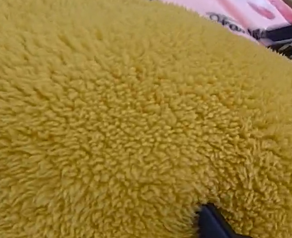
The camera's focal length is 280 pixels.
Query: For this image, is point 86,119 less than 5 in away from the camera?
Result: yes
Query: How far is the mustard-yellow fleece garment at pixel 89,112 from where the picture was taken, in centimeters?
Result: approximately 10.8 cm
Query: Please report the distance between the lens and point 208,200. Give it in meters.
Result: approximately 0.111 m
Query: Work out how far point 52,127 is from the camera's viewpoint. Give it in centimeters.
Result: approximately 10.3 cm
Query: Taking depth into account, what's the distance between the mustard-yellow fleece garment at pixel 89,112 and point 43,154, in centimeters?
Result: approximately 2.4 cm
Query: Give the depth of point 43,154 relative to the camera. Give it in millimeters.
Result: approximately 100 mm
